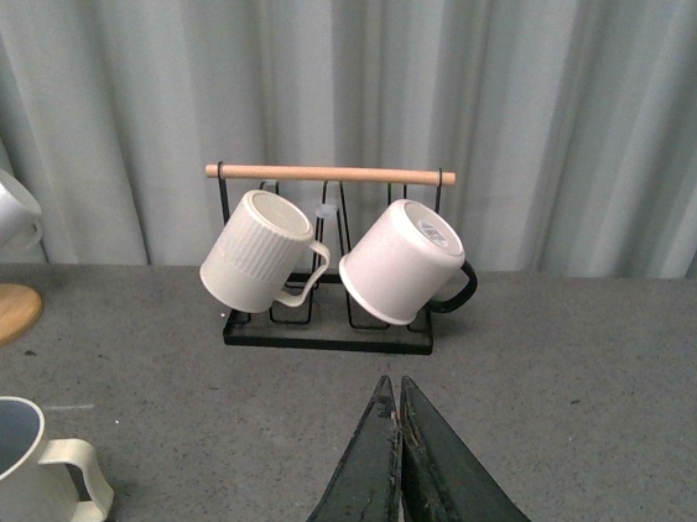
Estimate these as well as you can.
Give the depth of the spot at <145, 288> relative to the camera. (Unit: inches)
24.6 inches
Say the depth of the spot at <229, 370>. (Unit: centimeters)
49.6 centimeters
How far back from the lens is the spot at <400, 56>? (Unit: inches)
22.6 inches
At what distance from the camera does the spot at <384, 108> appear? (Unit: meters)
0.618 meters
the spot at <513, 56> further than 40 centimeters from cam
yep
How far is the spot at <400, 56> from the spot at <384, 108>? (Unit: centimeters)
6.6 centimeters
